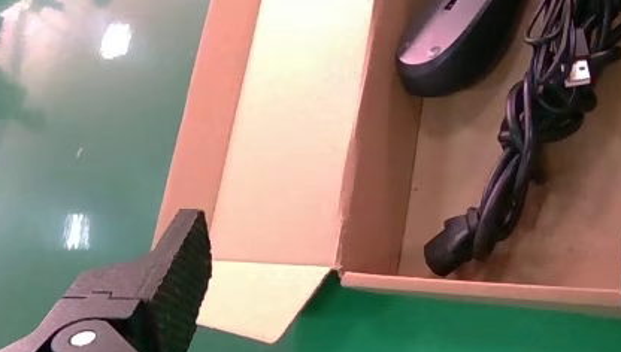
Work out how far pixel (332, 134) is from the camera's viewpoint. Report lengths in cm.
Around 39.1 cm

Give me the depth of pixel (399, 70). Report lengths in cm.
Around 38.5 cm

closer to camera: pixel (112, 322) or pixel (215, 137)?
Pixel (112, 322)

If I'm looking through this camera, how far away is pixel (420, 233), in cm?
Around 37.6 cm

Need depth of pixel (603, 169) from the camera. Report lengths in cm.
Around 31.8 cm

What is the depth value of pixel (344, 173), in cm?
Around 37.0 cm

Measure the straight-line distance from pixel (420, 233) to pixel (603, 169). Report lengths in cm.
Around 11.0 cm

